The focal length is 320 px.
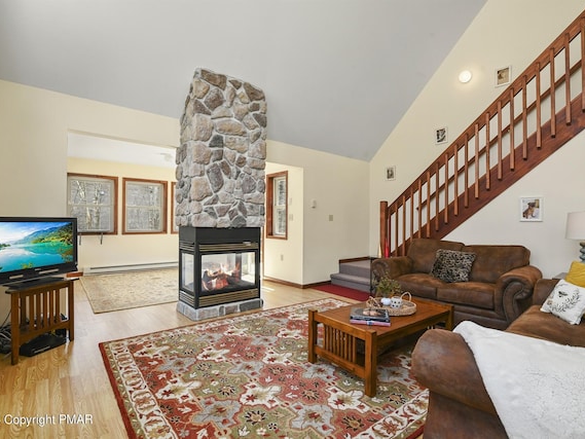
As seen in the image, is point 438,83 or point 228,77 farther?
point 438,83

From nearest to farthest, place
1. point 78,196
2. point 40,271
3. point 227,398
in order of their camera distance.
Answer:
point 227,398, point 40,271, point 78,196

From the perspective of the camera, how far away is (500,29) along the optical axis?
485 centimetres

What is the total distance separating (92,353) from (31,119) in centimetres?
240

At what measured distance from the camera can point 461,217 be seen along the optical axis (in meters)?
4.58

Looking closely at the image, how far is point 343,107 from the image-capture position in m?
5.10

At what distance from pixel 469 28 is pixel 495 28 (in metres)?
0.37

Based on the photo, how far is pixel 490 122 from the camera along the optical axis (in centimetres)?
465

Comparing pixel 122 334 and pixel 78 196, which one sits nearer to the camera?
pixel 122 334

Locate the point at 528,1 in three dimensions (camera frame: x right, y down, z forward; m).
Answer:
(3.42, -3.15, 4.61)

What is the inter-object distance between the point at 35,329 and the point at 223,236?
6.53 ft

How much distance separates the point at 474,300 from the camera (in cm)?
337

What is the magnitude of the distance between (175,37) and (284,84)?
1513mm

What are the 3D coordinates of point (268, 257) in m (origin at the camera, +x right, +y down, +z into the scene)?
(-0.46, 0.75, 6.25)

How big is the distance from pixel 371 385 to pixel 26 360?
9.07 ft

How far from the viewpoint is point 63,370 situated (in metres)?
2.46

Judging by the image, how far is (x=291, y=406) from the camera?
201 cm

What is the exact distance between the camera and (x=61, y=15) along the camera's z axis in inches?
113

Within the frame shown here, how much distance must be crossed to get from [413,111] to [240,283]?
4284 mm

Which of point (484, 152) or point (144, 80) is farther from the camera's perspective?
point (484, 152)

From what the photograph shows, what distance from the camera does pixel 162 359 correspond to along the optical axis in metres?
2.66

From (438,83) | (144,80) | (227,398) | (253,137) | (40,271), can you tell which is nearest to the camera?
(227,398)

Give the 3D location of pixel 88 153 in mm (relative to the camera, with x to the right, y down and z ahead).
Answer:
(-4035, -1304, 6310)
